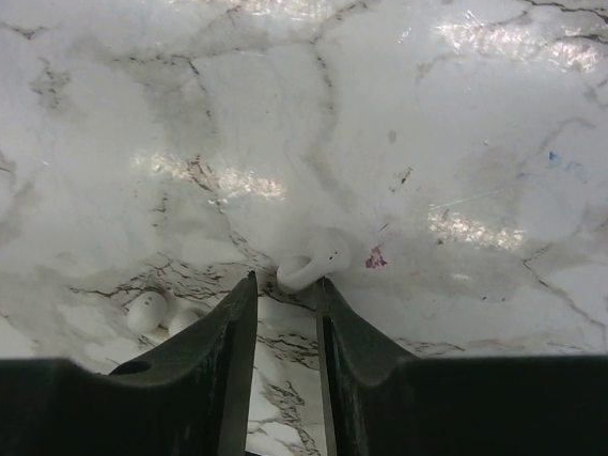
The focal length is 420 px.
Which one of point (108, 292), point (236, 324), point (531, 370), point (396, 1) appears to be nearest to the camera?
point (531, 370)

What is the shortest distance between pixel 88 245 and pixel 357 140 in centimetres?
11.3

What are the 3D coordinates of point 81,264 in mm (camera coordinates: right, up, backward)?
(-91, -15, -170)

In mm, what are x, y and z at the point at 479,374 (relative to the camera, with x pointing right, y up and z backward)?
(14, -12, -33)

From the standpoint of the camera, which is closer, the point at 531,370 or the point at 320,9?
the point at 531,370

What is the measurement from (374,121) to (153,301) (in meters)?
0.105

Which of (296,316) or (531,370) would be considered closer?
(531,370)

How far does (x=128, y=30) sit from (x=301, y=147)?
68 millimetres

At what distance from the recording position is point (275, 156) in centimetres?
14.3

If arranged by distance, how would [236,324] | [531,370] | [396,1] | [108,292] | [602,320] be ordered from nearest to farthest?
[531,370] → [236,324] → [396,1] → [602,320] → [108,292]

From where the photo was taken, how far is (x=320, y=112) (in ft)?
0.447

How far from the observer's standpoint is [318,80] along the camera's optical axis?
13.3 centimetres

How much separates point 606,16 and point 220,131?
0.118 meters

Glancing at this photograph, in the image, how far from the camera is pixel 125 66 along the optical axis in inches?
5.55

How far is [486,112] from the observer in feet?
0.421

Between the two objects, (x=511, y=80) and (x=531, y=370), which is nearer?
(x=531, y=370)

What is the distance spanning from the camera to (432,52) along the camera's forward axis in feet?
0.412

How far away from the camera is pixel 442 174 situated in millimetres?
137

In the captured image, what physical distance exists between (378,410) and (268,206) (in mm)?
110

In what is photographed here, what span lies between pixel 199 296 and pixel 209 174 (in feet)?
0.164

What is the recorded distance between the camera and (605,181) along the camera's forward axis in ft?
0.425

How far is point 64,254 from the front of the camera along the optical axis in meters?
0.169

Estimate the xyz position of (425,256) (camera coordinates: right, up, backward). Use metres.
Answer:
(0.043, -0.010, -0.146)
